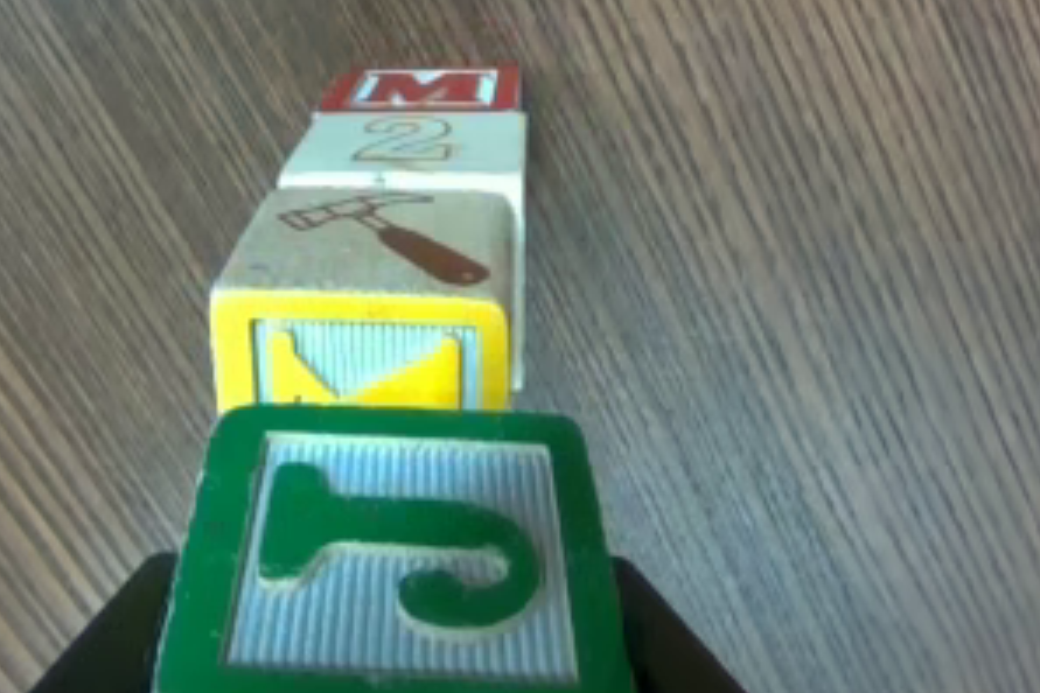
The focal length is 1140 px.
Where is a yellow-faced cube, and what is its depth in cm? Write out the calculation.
Pixel: (362, 288)
Endpoints: (215, 301), (509, 301)
Span in pixels = 509 - 215 = 294 px
Physical span ≈ 2.9 cm
Distance = focal length × physical span / span in pixels = 1140 × 2.9 / 294 = 11.2 cm
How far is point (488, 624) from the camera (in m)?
0.07
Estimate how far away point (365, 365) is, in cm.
11.4
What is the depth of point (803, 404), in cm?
20.9
